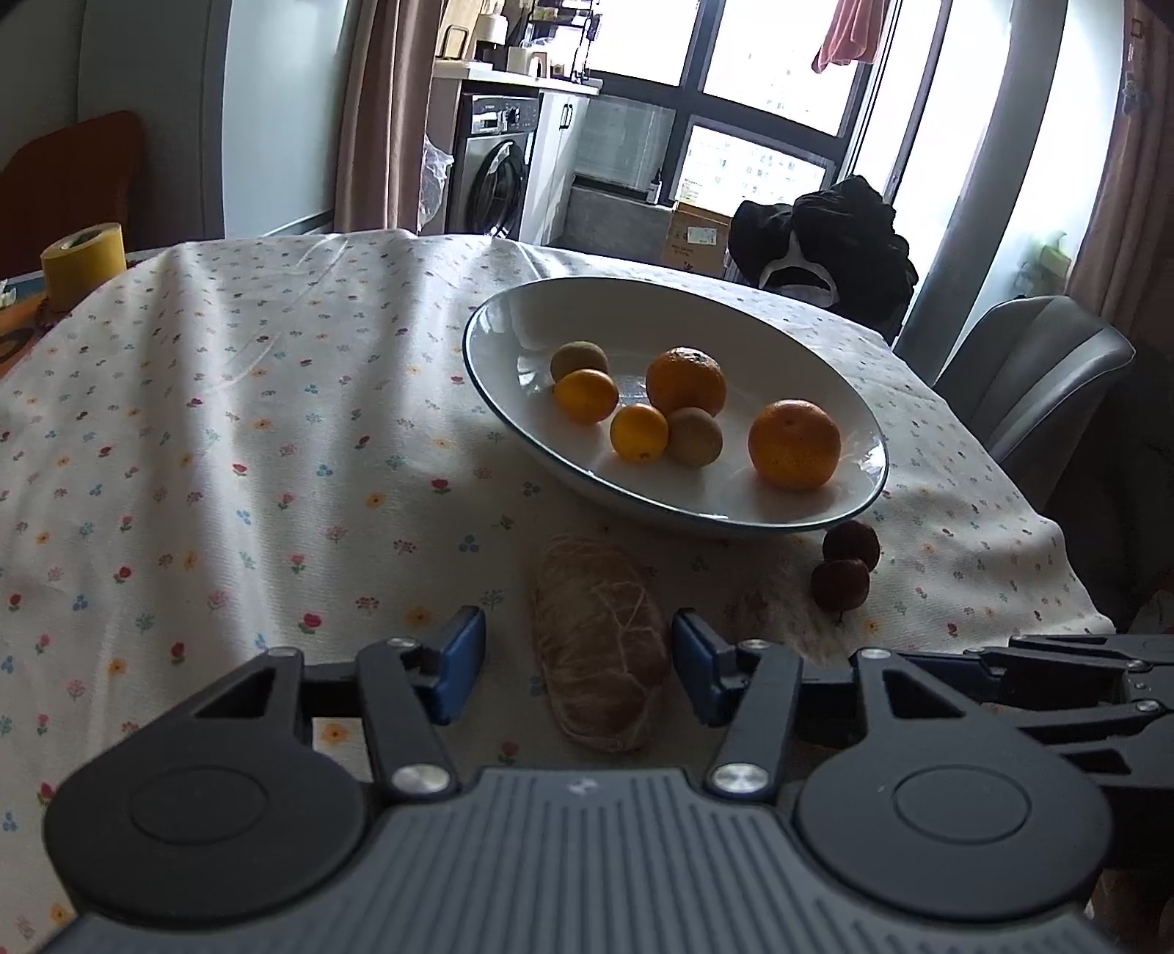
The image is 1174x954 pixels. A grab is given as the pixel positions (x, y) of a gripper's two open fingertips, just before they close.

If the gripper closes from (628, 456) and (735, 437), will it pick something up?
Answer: No

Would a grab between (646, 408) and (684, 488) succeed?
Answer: Yes

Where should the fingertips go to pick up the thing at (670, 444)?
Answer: [[663, 405], [712, 495]]

